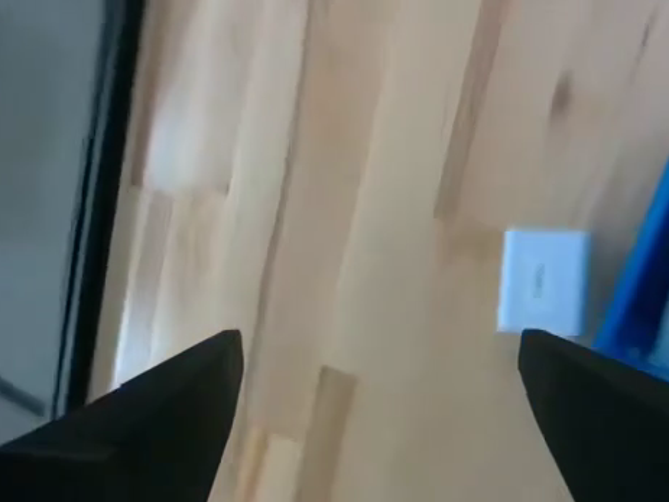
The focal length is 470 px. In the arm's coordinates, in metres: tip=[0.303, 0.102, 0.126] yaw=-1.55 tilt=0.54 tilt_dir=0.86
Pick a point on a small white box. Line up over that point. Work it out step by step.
Small white box: at (545, 282)
Spot straight below the gripper: (475, 302)
Offset right in the image ≈ 0.033 m
Offset up in the image ≈ 0.010 m
Image right, in the arm's axes = (cos(yaw), sin(yaw)) = (cos(-1.55), sin(-1.55)) = (0.021, -1.000)
Image up, in the arm's axes = (-sin(yaw), cos(yaw)) = (1.000, 0.021)
Move = offset right × image right + offset up × image up = 0.033 × (0.021, -1.000) + 0.010 × (1.000, 0.021) = (0.011, -0.033) m
Target = tip + move = (0.303, 0.102) + (0.011, -0.033) = (0.314, 0.069) m
Length of the move = √(0.011² + (-0.033)²) = 0.035 m
Lined up already (within 0.02 m)? 0.035 ≥ 0.02, so no
